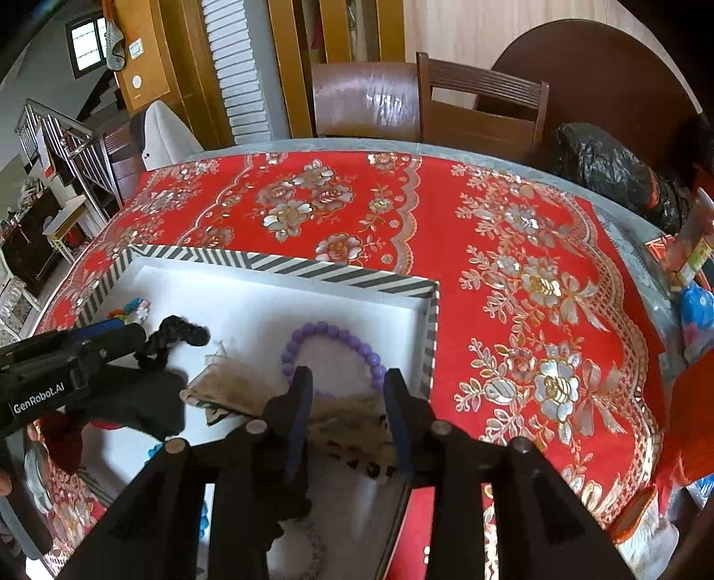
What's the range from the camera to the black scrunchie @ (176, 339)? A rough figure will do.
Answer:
0.19 m
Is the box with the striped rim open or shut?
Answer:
Open
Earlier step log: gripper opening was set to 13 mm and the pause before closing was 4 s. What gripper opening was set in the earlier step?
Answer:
13 mm
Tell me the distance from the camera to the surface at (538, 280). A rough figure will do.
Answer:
0.21 m
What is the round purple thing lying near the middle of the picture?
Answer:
A beaded bracelet
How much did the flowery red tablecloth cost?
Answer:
Can't tell from the photo
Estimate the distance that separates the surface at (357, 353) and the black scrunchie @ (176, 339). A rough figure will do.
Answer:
0.15 m
